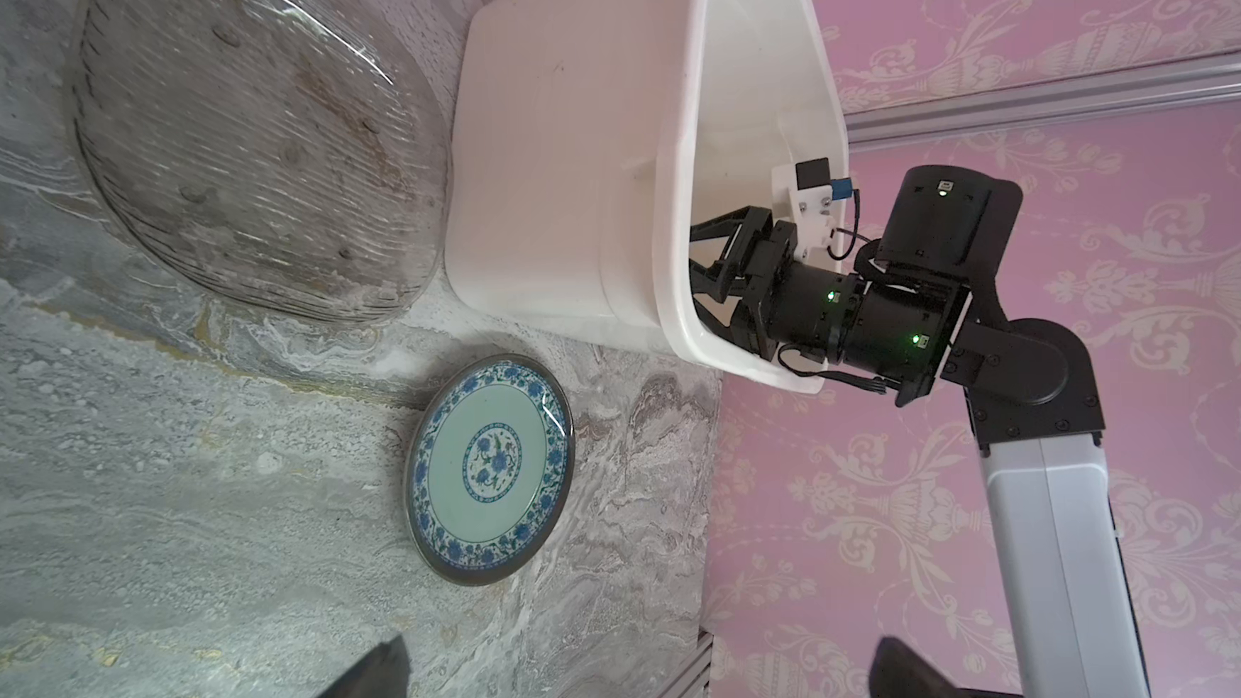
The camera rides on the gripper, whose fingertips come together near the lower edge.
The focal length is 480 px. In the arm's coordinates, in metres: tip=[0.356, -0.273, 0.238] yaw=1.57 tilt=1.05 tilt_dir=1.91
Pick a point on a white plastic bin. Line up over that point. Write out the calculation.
White plastic bin: pixel (641, 88)
Spot straight below the gripper: (194, 469)
Offset right in the image: about 0.121 m
Offset up in the image: about 0.153 m
Image right, in the arm's axes = (cos(yaw), sin(yaw)) = (cos(1.57), sin(1.57)) = (0.001, 1.000)
Image up, in the arm's axes = (-sin(yaw), cos(yaw)) = (-1.000, 0.001)
Move = offset right * image right + offset up * image up = 0.121 * (0.001, 1.000) + 0.153 * (-1.000, 0.001) = (-0.153, 0.121) m
Goal = tip + move = (0.356, -0.273) + (-0.153, 0.121) = (0.203, -0.152) m
Distance to move = sqrt((-0.153)^2 + 0.121^2) = 0.195 m
Lined up before the move (within 0.02 m)? 0.195 >= 0.02, so no
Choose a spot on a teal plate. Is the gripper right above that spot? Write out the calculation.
Teal plate: pixel (490, 455)
Spot straight below the gripper: (194, 469)
Offset right in the image: about 0.160 m
Offset up in the image: about -0.034 m, after correcting for the viewing angle (in raw pixels, the point is above the landing spot)
Image right, in the arm's axes = (cos(yaw), sin(yaw)) = (cos(1.57), sin(1.57)) = (0.001, 1.000)
Image up, in the arm's axes = (-sin(yaw), cos(yaw)) = (-1.000, 0.001)
Move = offset right * image right + offset up * image up = 0.160 * (0.001, 1.000) + (-0.034) * (-1.000, 0.001) = (0.034, 0.160) m
Goal = tip + move = (0.356, -0.273) + (0.034, 0.160) = (0.390, -0.113) m
Distance to move = sqrt(0.034^2 + 0.160^2) = 0.164 m
Lined up (within 0.02 m)? 0.164 >= 0.02, so no
